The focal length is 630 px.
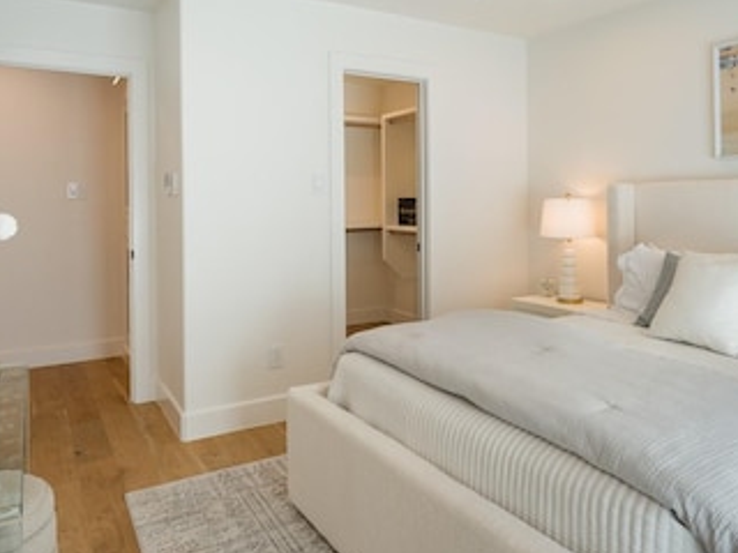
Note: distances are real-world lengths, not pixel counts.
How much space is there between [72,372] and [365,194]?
2840 millimetres

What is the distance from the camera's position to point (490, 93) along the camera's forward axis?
418 centimetres

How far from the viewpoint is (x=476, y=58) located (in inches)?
161

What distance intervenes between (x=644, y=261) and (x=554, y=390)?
173cm

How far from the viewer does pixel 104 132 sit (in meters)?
4.77

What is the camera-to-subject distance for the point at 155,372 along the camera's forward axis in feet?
13.1

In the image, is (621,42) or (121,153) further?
(121,153)

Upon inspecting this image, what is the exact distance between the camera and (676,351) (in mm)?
2408

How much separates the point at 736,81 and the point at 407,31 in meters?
1.89

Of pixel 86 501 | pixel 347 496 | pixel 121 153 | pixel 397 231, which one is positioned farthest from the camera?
pixel 397 231

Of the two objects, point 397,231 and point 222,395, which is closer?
point 222,395

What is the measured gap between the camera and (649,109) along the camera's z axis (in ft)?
11.4

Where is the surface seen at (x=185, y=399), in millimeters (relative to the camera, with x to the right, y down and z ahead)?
(-920, 605, 3342)

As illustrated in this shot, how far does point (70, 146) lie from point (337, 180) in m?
2.29

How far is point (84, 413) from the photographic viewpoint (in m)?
3.79

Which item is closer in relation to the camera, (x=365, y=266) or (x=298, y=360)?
(x=298, y=360)

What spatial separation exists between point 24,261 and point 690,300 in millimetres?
4289

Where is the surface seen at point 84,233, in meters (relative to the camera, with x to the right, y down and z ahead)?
(-2.11, -0.34, 4.81)

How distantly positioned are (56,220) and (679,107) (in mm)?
4244

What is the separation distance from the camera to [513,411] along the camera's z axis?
66.6 inches

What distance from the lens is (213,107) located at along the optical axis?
10.6ft

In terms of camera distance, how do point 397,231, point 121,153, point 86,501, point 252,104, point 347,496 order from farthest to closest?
point 397,231, point 121,153, point 252,104, point 86,501, point 347,496

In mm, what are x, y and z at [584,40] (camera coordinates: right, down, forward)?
(1383, -1518, 3825)
